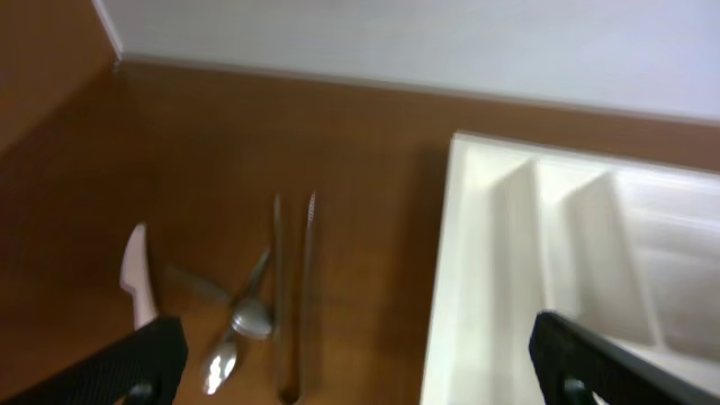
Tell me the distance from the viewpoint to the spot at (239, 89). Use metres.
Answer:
0.574 metres
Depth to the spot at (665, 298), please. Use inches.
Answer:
13.9 inches
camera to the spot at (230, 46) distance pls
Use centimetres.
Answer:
59.5 centimetres
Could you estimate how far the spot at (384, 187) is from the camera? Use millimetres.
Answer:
445 millimetres
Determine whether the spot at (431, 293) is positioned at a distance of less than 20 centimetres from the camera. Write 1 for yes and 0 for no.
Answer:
0
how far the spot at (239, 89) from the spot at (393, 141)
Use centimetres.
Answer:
26.5 centimetres
